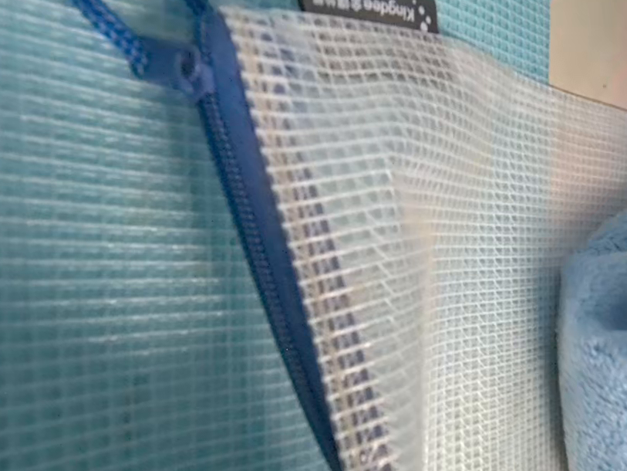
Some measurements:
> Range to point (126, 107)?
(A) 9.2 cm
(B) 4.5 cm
(A) 9.2 cm
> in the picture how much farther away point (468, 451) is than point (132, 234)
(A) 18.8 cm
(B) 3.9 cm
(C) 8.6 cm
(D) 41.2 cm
(B) 3.9 cm
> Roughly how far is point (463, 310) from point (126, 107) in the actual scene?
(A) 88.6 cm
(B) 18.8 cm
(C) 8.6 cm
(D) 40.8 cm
(C) 8.6 cm
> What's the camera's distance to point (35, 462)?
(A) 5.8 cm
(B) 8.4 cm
(B) 8.4 cm
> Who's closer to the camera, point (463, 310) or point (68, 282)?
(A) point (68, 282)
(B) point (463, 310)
(A) point (68, 282)
